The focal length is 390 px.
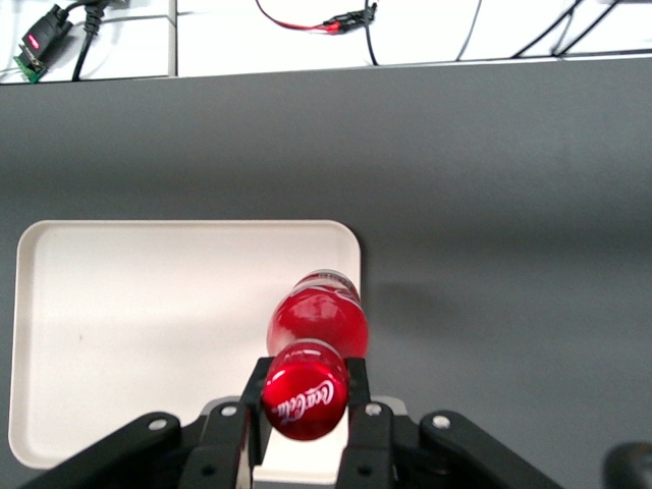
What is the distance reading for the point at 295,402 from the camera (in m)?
0.115

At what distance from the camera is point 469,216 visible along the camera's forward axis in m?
0.404

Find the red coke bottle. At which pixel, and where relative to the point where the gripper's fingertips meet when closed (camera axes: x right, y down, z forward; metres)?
(315,321), offset (0.003, -0.021, 0.009)

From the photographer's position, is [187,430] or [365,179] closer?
[187,430]

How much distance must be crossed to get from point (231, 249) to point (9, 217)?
0.261 metres

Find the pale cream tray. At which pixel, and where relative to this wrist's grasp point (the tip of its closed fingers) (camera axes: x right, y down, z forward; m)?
(143, 326), offset (-0.194, 0.036, 0.269)

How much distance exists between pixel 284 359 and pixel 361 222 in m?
0.300

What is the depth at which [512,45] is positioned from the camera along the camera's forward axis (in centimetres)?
41.1

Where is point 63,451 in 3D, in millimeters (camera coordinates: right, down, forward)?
(-293, 227, 426)

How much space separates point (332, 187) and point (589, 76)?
28.7 centimetres

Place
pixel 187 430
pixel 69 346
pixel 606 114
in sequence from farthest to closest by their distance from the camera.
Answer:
pixel 69 346
pixel 606 114
pixel 187 430

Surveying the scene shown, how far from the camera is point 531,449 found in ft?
1.285

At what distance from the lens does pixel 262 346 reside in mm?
414

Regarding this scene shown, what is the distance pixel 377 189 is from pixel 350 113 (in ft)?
0.283

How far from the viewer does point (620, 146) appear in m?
0.396

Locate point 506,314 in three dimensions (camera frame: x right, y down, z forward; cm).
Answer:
(17.9, 7.1, 39.8)

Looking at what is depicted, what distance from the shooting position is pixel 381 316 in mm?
407

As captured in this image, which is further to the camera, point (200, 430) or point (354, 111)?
point (354, 111)

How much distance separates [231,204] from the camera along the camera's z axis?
42.2cm
